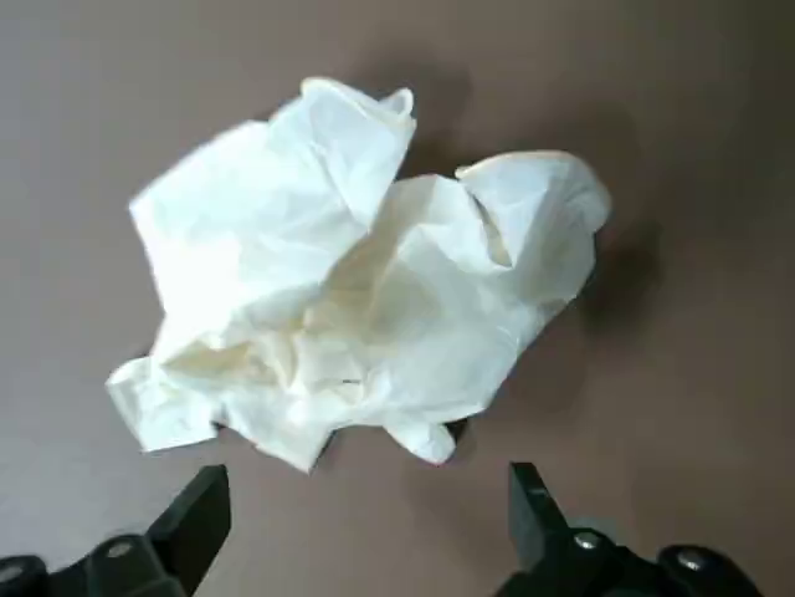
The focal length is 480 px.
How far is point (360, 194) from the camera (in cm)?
15.8
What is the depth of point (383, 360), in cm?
17.5
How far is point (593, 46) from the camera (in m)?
0.185
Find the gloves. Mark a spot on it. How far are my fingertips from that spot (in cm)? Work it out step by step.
Where the fingertips would meet: pixel (372, 469), depth ≈ 15.6 cm
Gloves: pixel (360, 311), depth ≈ 17.7 cm
Ahead = object depth - fingertip depth = 17.7 - 15.6 = 2.1 cm
Right of the fingertips ≈ -0.5 cm
Down from the fingertips ≈ -5.1 cm
Distance = √(ahead² + right² + down²) = √(2.1² + (-0.5)² + (-5.1)²) = 5.5 cm
